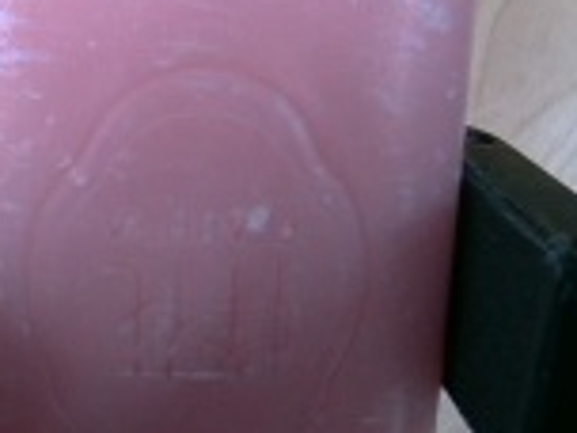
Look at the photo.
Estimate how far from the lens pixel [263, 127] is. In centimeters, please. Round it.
The camera is 7 centimeters from pixel [263, 127].

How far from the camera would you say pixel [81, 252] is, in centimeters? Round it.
7 centimeters, roughly.

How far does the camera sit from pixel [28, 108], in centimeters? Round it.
About 6 centimeters.

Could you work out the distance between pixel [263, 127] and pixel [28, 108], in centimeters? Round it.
roughly 2 centimeters

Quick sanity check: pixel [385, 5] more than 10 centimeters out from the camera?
No

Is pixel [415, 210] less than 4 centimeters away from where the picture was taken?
No

